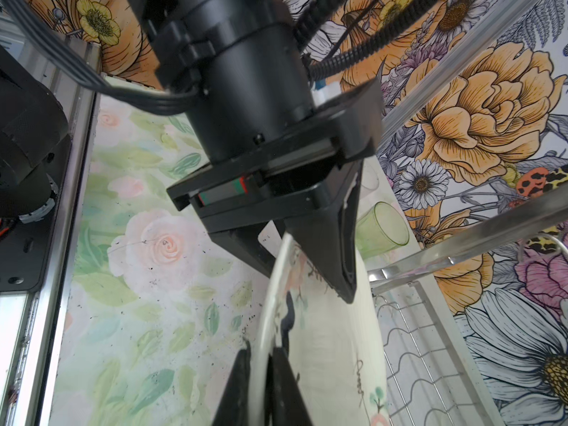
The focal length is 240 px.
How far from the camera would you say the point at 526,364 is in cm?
49.2

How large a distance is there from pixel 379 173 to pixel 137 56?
2.108ft

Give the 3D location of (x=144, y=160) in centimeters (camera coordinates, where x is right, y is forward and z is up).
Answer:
(-21.4, 34.7, 7.4)

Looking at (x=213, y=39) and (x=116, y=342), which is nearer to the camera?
(x=213, y=39)

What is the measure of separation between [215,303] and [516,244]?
599mm

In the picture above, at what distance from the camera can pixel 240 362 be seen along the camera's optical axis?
72mm

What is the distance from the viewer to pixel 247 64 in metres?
0.085

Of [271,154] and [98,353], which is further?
[98,353]

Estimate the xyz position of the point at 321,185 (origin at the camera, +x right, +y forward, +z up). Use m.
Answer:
(0.012, 0.086, 0.009)

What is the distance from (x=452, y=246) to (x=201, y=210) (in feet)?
0.695

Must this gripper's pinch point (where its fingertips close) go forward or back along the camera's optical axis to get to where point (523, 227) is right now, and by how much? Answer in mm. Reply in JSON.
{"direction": "forward", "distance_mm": 95}

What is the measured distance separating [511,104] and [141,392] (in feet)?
2.608

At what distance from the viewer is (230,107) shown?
89 mm

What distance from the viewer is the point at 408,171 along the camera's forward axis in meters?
0.723

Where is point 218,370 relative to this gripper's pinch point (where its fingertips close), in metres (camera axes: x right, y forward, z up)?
(-0.068, 0.175, -0.118)

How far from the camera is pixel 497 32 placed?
582mm

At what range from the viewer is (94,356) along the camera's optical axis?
21.4 centimetres

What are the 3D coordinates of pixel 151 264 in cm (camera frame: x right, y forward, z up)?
(-16.8, 28.3, -6.1)

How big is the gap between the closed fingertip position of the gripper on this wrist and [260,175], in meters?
0.069

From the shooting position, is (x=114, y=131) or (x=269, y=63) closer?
(x=269, y=63)

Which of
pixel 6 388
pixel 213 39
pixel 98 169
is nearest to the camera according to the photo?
pixel 213 39

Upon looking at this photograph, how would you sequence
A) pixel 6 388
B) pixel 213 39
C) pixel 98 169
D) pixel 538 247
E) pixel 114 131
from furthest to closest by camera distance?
pixel 538 247, pixel 114 131, pixel 98 169, pixel 6 388, pixel 213 39

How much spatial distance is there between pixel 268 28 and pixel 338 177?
0.056 metres

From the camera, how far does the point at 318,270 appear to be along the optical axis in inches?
4.68

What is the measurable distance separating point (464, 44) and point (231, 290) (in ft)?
2.355

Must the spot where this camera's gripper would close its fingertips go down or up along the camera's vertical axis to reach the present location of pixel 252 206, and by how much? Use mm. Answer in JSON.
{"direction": "up", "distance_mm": 57}

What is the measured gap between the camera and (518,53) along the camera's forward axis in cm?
56.1
